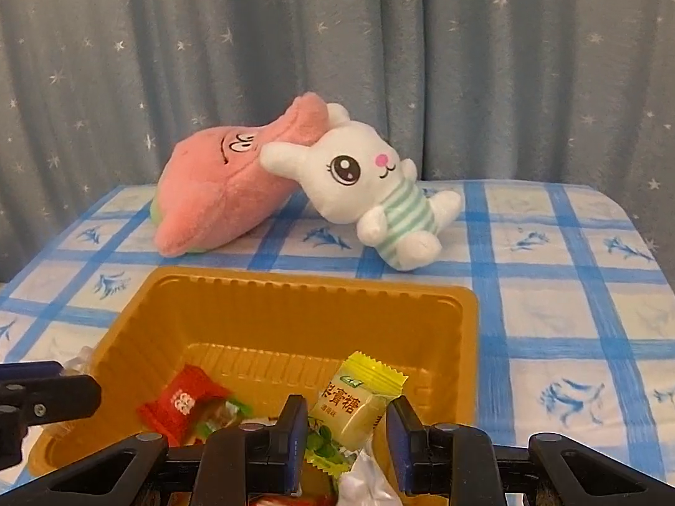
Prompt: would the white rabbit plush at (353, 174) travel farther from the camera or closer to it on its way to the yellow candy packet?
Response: Closer

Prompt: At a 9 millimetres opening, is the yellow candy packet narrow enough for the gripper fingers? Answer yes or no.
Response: No

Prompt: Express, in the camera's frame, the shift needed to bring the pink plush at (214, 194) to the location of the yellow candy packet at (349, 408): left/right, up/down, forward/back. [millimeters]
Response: 135 millimetres right; 136 millimetres down; 312 millimetres back

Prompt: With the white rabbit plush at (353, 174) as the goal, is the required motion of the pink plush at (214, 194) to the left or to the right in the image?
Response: Right

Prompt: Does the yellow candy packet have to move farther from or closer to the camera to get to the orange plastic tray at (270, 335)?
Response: Farther

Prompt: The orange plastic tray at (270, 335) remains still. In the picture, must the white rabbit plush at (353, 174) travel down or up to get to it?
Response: Down

